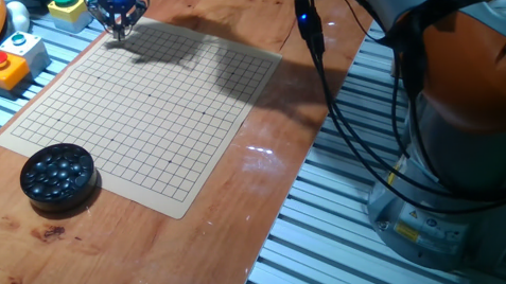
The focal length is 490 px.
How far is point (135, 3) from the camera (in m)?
1.100
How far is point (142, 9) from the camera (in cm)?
111.0
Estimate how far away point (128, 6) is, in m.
1.101
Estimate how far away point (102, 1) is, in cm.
108.0
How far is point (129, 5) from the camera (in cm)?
110.0
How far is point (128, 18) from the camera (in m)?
1.142
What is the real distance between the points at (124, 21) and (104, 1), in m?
0.070
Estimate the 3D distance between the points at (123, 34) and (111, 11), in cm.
7.9
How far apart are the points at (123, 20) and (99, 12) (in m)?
0.057
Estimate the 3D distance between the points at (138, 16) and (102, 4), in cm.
8.5
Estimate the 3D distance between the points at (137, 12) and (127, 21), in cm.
3.8
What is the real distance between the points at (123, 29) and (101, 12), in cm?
6.3
